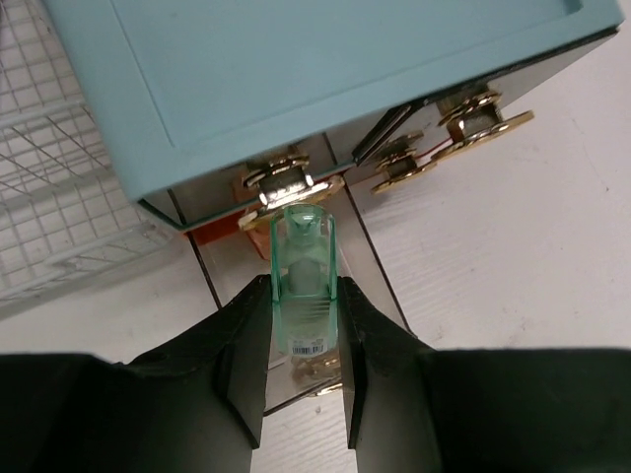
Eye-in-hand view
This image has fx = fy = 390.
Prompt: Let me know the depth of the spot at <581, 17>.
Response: 4.8 in.

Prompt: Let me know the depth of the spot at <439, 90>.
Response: 4.4 in.

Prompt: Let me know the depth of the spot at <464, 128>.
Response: 5.7 in.

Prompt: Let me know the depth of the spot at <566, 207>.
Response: 11.2 in.

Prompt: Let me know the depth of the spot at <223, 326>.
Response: 3.7 in.

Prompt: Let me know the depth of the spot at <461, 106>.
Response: 5.5 in.

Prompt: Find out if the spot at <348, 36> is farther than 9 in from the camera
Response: No.

